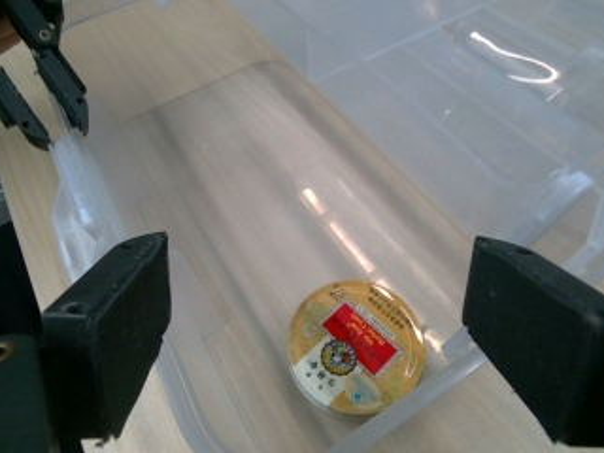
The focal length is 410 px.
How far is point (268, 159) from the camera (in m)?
0.319
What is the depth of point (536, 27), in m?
0.374
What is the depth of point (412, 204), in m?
0.282
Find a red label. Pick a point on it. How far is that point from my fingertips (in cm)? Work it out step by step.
Where the fingertips would meet: pixel (309, 250), depth ~ 11.2 cm
Red label: pixel (355, 346), depth ~ 20.5 cm
Ahead = object depth - fingertip depth = 20.5 - 11.2 = 9.3 cm
Right of the fingertips ~ 3.0 cm
Down from the fingertips ~ 5.3 cm
Straight-line distance = sqrt(ahead**2 + right**2 + down**2) = sqrt(9.3**2 + 3.0**2 + 5.3**2) = 11.1 cm
